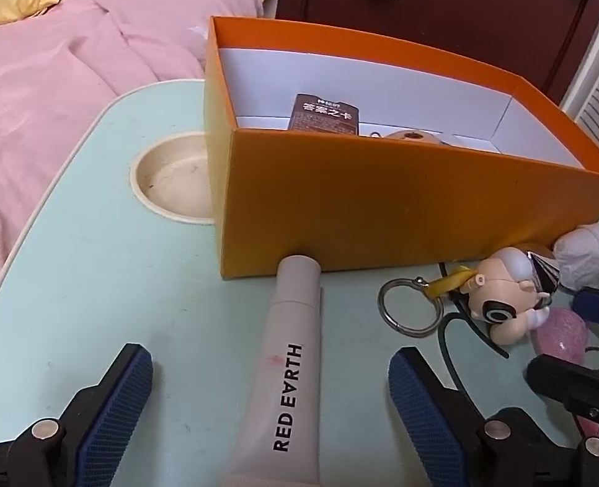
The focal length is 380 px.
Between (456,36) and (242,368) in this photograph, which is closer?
(242,368)

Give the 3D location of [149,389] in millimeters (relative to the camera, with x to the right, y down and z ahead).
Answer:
(-47, 46, 107)

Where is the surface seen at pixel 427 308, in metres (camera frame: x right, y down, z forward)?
(0.056, 0.028, 0.157)

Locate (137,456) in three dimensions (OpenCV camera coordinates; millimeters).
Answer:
(-48, 65, 96)

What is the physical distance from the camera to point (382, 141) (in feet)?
0.367

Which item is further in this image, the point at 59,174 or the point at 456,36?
the point at 456,36

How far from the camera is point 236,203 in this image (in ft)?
0.388

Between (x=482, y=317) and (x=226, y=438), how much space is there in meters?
0.111

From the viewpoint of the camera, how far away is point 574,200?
0.541ft

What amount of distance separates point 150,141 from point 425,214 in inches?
6.15

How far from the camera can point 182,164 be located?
0.213m

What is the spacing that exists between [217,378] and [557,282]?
0.159 metres

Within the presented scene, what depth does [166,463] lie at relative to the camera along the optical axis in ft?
0.316

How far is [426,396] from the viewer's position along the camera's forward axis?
0.284ft

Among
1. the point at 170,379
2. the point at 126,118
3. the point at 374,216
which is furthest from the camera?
the point at 126,118

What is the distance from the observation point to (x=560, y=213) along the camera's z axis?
170 mm

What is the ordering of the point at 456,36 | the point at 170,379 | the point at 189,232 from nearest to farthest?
the point at 170,379
the point at 189,232
the point at 456,36

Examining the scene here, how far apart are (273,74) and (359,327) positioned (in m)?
0.154

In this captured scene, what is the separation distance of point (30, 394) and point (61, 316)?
0.108ft

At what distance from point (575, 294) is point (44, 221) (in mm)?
291

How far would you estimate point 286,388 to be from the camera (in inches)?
4.18

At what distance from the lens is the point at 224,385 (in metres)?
0.119

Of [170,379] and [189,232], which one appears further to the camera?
[189,232]
